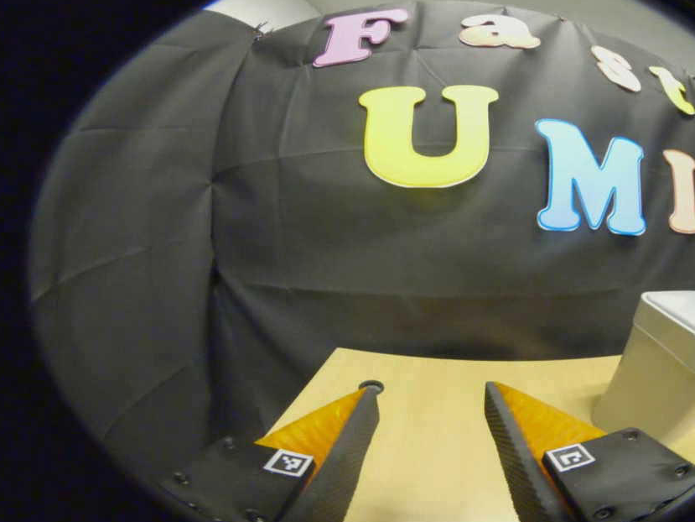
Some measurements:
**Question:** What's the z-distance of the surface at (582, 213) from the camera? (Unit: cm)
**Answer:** Approximately 46.2 cm

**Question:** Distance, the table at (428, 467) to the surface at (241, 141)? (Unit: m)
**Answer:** Approximately 1.043 m

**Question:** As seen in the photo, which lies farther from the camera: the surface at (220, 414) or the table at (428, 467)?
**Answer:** The surface at (220, 414)

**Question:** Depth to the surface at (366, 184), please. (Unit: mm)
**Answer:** Approximately 641 mm

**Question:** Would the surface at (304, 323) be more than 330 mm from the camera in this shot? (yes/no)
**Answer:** Yes

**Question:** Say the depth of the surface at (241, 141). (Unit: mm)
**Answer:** Approximately 749 mm

